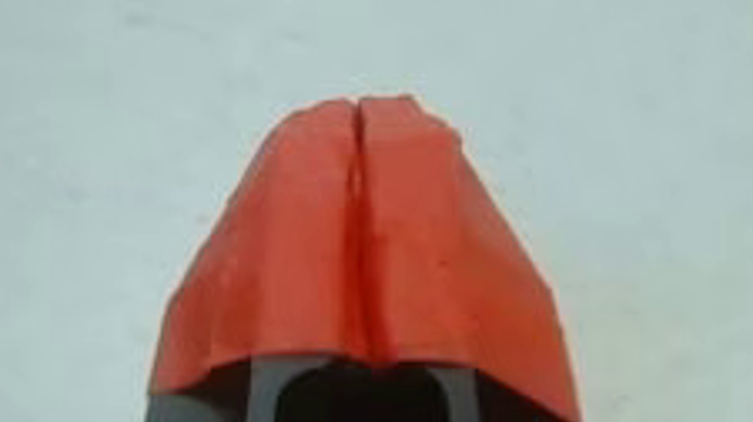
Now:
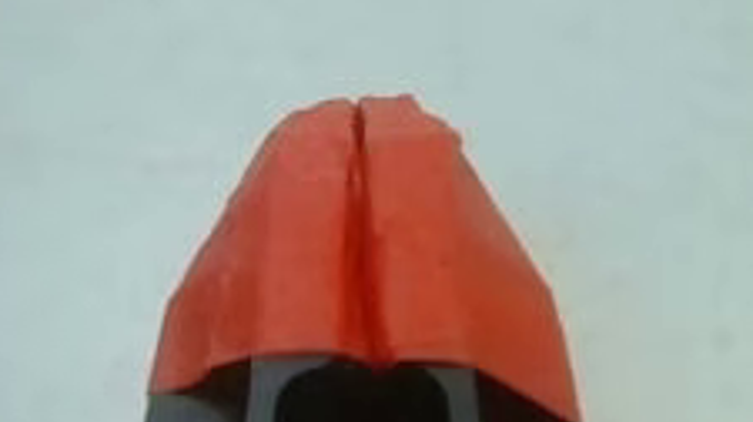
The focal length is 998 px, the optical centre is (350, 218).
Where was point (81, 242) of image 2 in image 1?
[106, 283]
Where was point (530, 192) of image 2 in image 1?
[557, 254]
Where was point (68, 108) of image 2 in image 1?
[99, 143]
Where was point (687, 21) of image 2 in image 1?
[722, 83]
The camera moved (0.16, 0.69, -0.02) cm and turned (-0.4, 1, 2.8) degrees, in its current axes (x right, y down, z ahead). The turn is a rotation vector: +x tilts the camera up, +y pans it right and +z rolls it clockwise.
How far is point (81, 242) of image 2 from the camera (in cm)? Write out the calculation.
In image 1: (106, 283)
Lens distortion: small
Corrected for the turn = (106, 283) rotated by (0.4, -1, -2.8) degrees = (91, 289)
Parallax in y = 289 − 242 = 47 px
Pixels from centre = 289 − 218 = 71 px
Depth = (focal length × move down − pixels from centre × move ahead) ÷ parallax = (998 × 0.69 − 71 × (-0.02)) ÷ 47 = (688.62 − (-1.42)) ÷ 47 = 690.04 ÷ 47 = 14.7 cm
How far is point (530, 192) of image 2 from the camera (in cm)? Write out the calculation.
In image 1: (557, 254)
Lens distortion: small
Corrected for the turn = (557, 254) rotated by (0.4, -1, -2.8) degrees = (540, 237)
Parallax in y = 237 − 192 = 45 px
Pixels from centre = 237 − 218 = 19 px
Depth = (focal length × move down − pixels from centre × move ahead) ÷ parallax = (998 × 0.69 − 19 × (-0.02)) ÷ 45 = (688.62 − (-0.38)) ÷ 45 = 689 ÷ 45 = 15.3 cm
